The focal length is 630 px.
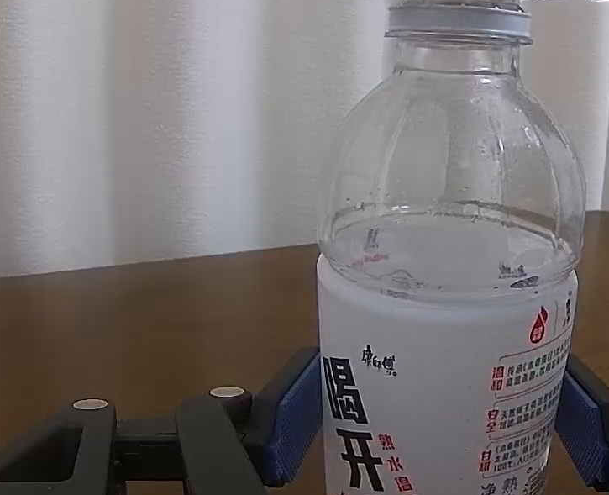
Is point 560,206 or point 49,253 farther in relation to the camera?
point 49,253

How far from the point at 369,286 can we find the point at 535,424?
0.157 feet

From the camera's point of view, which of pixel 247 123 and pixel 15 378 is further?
pixel 247 123

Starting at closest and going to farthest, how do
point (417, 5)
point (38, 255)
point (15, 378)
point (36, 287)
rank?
point (417, 5)
point (15, 378)
point (36, 287)
point (38, 255)

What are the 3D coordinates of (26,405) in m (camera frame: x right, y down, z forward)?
(-0.143, 0.078, 0.289)

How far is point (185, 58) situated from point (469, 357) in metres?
0.422

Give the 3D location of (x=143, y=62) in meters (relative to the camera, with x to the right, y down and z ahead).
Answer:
(-0.134, -0.145, 0.479)

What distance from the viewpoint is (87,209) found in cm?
49.5

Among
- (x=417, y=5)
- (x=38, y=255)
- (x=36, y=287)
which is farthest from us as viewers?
(x=38, y=255)

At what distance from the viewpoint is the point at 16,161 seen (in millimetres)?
450

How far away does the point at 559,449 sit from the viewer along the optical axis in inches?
9.65

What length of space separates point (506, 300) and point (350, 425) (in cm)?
4.4

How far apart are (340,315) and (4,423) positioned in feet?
0.740

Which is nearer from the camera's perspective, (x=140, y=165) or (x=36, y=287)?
(x=36, y=287)

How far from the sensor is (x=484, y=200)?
0.374 feet

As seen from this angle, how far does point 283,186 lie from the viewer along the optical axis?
0.556 m

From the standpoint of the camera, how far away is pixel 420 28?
115 millimetres

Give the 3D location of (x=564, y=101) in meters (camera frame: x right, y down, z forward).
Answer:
(0.268, -0.154, 0.604)

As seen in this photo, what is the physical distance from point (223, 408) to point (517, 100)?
0.082 meters

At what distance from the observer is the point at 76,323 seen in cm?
37.9

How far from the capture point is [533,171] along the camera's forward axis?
0.386 ft

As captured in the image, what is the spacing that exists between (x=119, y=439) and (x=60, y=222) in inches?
16.89

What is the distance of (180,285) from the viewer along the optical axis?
443 mm
